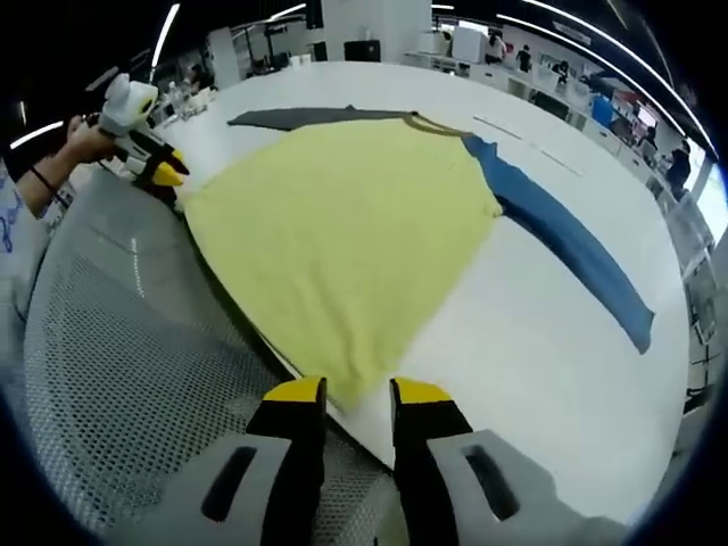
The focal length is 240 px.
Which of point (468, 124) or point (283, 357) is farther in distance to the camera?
point (468, 124)

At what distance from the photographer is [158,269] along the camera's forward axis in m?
0.226

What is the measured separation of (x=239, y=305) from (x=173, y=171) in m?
0.232

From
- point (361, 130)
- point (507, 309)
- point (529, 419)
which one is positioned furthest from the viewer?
point (361, 130)

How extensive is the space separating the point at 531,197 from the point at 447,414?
0.975ft

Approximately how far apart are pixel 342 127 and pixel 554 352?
1.421 feet

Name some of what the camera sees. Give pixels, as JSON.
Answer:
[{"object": "blue sleeve", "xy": [568, 245]}]

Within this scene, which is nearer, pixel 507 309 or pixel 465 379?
pixel 465 379

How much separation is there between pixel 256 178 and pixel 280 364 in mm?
248

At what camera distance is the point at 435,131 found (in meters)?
0.347

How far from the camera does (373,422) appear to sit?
136 millimetres

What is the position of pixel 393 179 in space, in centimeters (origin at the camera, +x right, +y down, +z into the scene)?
(4.0, -11.2, 26.8)

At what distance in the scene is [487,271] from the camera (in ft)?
0.640

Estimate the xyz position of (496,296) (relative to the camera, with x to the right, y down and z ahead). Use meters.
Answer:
(0.116, 0.019, 0.180)

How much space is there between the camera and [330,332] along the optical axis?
0.171m

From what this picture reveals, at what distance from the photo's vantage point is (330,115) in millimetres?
413

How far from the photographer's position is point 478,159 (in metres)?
0.290

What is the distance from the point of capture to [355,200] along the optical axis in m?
0.248
